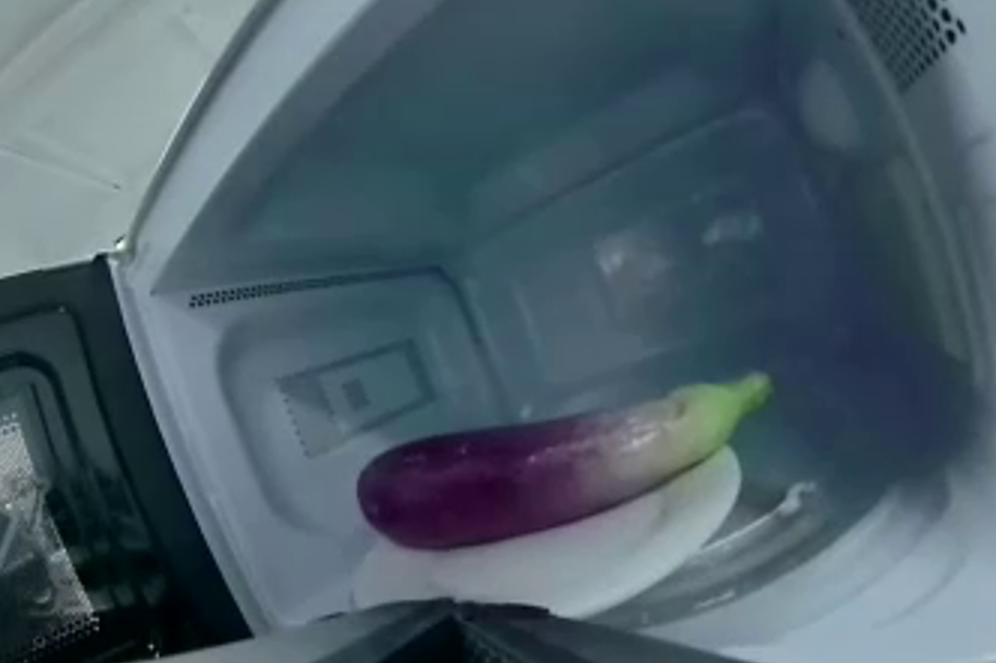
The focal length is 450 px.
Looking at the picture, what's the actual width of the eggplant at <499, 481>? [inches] Around 1.3 in.
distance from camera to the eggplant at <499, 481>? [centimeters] Around 14.7 cm.
